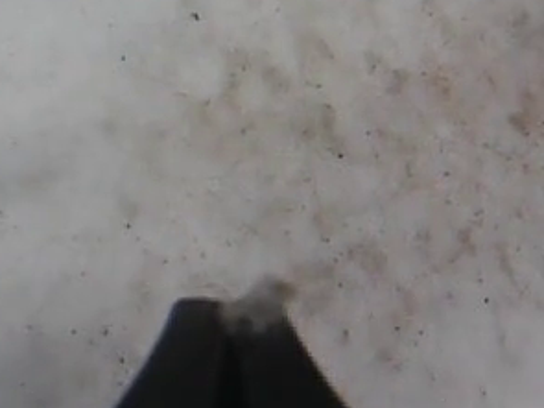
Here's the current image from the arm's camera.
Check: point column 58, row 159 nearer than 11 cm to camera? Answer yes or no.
No
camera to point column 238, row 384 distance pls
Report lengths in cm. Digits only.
9.9
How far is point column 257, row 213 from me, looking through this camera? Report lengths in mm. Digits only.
251
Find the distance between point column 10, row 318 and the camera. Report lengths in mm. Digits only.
214
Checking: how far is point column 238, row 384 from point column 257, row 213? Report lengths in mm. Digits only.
153
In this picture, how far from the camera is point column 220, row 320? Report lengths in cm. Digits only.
11.0
